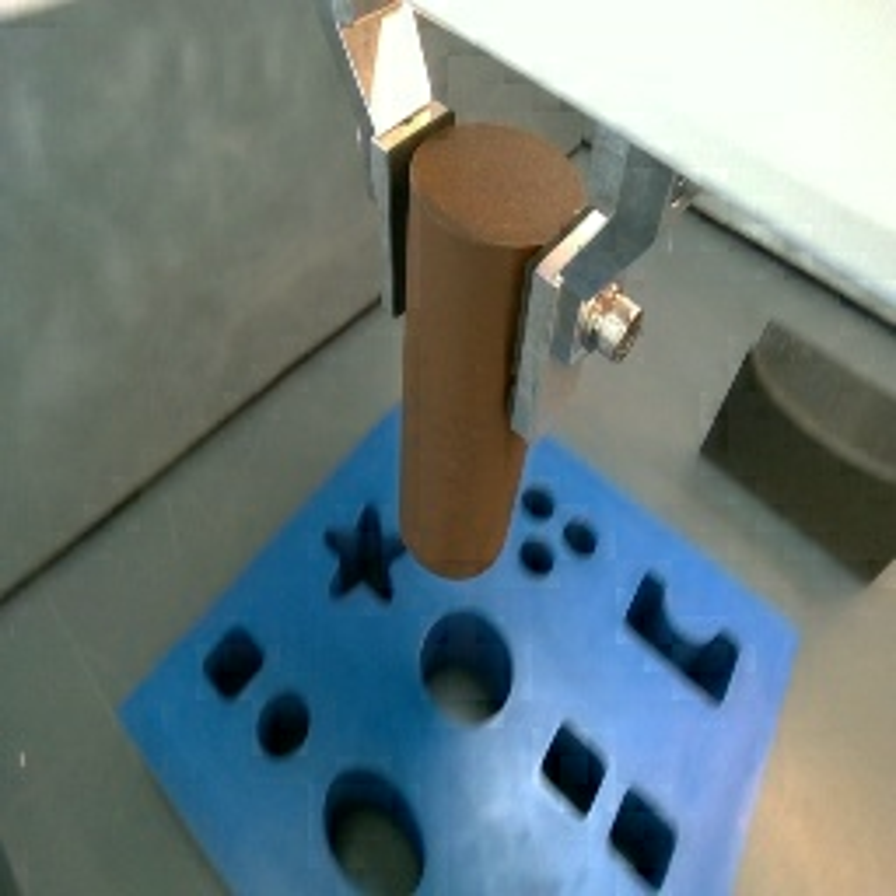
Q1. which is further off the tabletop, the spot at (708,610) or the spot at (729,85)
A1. The spot at (729,85).

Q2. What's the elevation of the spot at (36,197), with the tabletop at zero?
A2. 11.2 cm.

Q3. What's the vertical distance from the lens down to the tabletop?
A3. 28.9 cm.

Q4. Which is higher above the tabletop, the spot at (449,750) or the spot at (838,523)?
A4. The spot at (449,750).

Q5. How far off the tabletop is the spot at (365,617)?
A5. 5.0 cm.

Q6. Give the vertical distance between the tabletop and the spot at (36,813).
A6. 0.0 cm.

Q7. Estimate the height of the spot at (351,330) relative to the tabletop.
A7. 0.0 cm.

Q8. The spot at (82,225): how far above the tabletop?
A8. 9.7 cm.

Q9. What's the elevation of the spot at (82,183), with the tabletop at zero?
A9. 11.0 cm.

